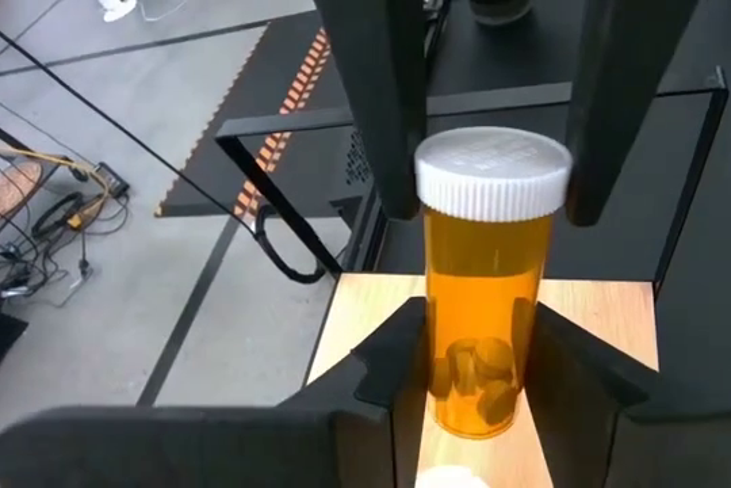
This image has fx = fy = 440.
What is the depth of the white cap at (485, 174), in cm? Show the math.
Real span ≈ 2.3 cm
Opposite edges: (416, 174), (569, 174)
Span in the image = 569 − 416 = 153 px
Depth = focal length × real span ÷ span in the image = 440 × 2.3 ÷ 153 = 6.6 cm
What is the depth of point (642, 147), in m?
0.349
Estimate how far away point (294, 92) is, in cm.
216.3
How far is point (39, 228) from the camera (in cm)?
212.6
